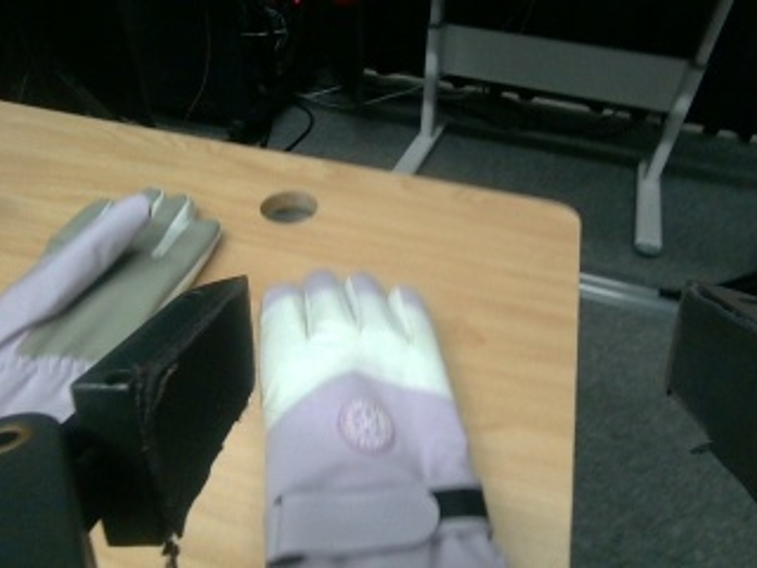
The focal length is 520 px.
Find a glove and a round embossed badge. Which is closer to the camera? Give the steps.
Glove: at (377, 502), depth ≈ 22.4 cm
Round embossed badge: at (365, 420), depth ≈ 25.3 cm
Comparison: 22.4 < 25.3
Answer: glove
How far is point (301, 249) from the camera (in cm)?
40.7
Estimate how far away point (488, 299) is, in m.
0.38
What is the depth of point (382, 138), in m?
1.79
